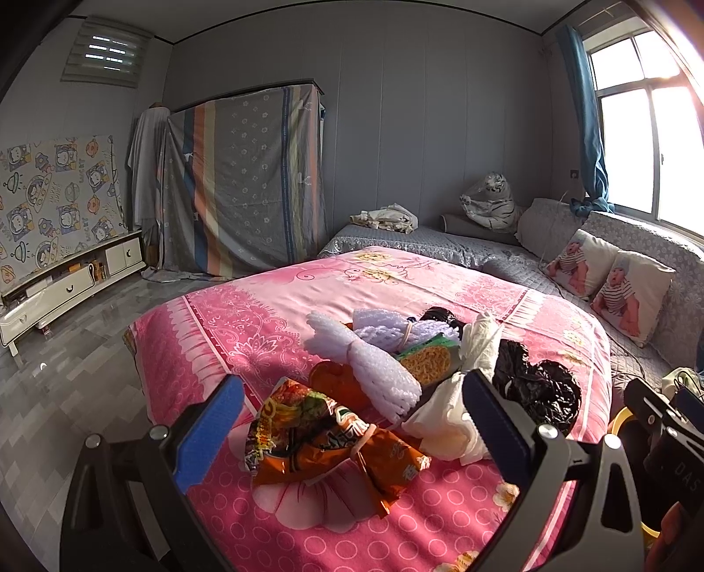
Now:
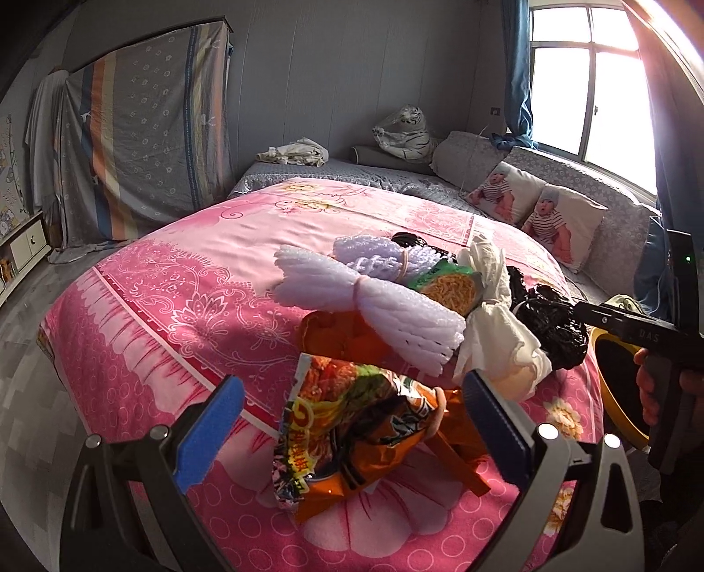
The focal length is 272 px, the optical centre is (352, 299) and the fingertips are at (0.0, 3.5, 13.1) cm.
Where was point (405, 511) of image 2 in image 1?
[325, 507]
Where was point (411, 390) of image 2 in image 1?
[343, 417]
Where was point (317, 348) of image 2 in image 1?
[318, 385]
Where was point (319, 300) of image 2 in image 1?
[328, 353]
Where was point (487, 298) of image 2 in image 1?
[463, 369]
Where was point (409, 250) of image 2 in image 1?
[416, 323]
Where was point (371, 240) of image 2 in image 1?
[381, 313]
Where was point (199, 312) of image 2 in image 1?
[255, 348]
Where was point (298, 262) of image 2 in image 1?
[319, 324]
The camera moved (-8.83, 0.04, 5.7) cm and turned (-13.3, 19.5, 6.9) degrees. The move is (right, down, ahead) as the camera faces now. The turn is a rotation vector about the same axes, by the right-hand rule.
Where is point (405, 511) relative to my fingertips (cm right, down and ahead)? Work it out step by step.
In image 1: (325, 507)
Lens distortion: too large to triangulate
Depth ≈ 11.3 cm
Right of the camera ≈ 2.9 cm
Down from the camera ≈ 11.6 cm
From the fingertips = (right, down, depth) - fingertips = (2.9, 11.6, 11.3) - (0.0, 3.5, 13.1) = (2.9, 8.1, -1.8) cm
Would closing now pinch that exact spot? no
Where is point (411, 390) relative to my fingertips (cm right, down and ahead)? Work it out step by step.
In image 1: (343, 417)
Lens distortion: small
With the camera's turn undone = (343, 417) rotated by (13.3, -19.5, -6.9) degrees = (260, 358)
Shift in x = 260 - 411 = -151 px
Pixels from centre = 260 - 352 = -92 px
Depth = (focal length * move right - pixels from centre * move ahead) / shift = (272 * (-8.83) - (-92) * 5.7) / (-151) = (-2401.76 - (-524.4)) / (-151) = -1877.36 / (-151) = 12.4 cm
Right of the camera ≈ 2.9 cm
Down from the camera ≈ 4.4 cm
From the fingertips = (right, down, depth) - fingertips = (2.9, 4.4, 12.4) - (0.0, 3.5, 13.1) = (2.9, 0.9, -0.7) cm
Would closing now pinch that exact spot? maybe
